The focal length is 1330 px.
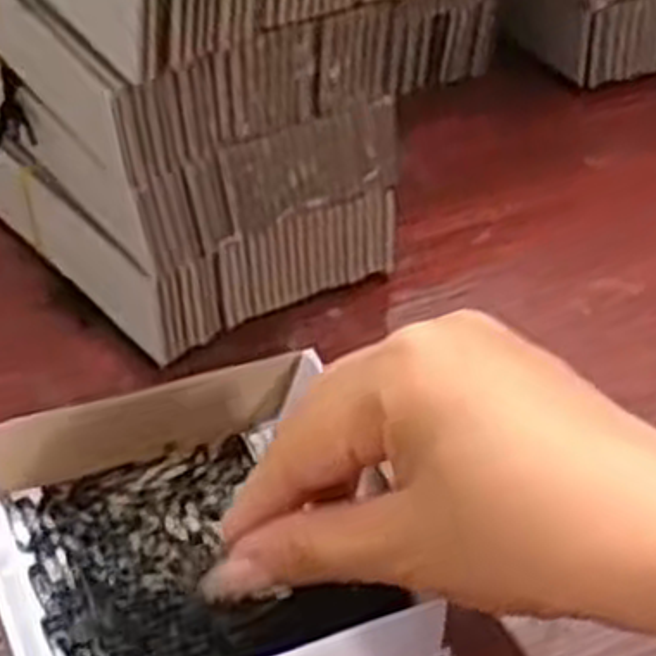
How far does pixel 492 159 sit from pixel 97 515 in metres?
0.227

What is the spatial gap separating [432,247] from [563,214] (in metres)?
0.052

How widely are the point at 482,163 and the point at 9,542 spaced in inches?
9.69

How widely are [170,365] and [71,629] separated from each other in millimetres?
110

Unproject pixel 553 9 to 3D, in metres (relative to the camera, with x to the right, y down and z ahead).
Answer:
(0.089, -0.124, 0.536)

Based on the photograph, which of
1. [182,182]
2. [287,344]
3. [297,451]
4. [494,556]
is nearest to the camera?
[494,556]

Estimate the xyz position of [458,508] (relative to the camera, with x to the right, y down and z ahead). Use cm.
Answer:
(2.7, 3.7, 27.0)

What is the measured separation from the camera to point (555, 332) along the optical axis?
0.436 meters

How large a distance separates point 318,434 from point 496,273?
0.181 meters

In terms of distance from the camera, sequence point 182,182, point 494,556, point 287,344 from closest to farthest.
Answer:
point 494,556 → point 182,182 → point 287,344

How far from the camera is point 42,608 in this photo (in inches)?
13.32

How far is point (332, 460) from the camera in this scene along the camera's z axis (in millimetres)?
290

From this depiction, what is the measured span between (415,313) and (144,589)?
14.6cm

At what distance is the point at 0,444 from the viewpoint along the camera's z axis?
37.3 cm

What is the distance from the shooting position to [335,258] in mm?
436

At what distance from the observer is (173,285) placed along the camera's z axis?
40.2 cm

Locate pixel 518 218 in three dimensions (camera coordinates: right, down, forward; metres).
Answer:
(0.069, -0.039, 0.485)

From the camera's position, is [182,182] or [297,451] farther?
[182,182]

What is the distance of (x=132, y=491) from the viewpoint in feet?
1.231

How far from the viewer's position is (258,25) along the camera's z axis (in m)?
0.363

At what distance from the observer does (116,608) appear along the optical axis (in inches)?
13.31
